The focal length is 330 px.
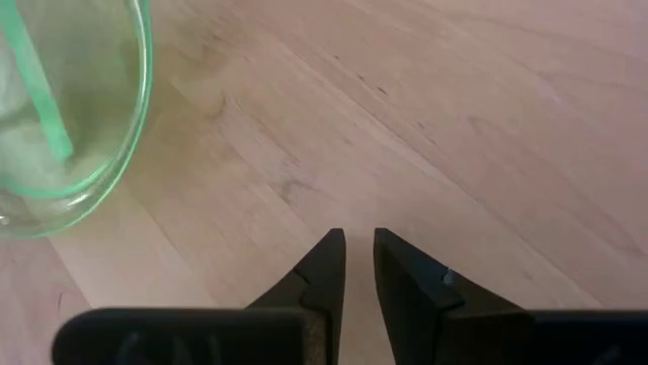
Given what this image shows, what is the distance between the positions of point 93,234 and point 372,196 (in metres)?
0.13

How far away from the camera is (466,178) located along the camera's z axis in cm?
11.2

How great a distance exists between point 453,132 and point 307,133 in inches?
2.16

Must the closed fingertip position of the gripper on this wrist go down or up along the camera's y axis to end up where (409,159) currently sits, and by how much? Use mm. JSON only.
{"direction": "up", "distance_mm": 27}

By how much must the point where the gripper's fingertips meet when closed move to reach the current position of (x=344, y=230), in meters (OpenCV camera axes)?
(-0.004, -0.001, 0.011)

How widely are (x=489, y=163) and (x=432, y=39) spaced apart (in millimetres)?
52

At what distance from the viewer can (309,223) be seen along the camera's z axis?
124 millimetres

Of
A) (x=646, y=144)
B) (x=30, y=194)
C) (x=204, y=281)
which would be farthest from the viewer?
(x=30, y=194)

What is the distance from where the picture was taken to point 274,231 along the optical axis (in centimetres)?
12.7

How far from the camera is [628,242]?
0.315 feet

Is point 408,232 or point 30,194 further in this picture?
point 30,194

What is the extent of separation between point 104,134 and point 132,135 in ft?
0.06

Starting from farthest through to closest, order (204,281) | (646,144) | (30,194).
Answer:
1. (30,194)
2. (204,281)
3. (646,144)

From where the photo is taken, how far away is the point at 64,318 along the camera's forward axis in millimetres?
148

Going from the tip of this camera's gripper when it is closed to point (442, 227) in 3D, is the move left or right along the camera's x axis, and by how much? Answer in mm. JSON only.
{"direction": "right", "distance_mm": 29}

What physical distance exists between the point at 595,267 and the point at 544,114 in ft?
0.17

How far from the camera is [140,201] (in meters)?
0.15

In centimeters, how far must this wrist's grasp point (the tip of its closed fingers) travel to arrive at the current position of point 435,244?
2.7

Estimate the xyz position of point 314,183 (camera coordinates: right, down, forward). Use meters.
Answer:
(-0.004, 0.000, 0.127)

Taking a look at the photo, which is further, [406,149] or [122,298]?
[122,298]

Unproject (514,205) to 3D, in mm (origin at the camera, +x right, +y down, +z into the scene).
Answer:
(62, 7, 106)

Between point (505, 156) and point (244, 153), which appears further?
point (244, 153)

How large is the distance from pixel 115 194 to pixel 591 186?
19.0cm

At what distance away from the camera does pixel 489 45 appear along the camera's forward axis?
4.63 inches

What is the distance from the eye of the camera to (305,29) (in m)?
0.14

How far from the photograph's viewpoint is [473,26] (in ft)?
0.40

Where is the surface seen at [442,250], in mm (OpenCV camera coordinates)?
(39, 22, 110)
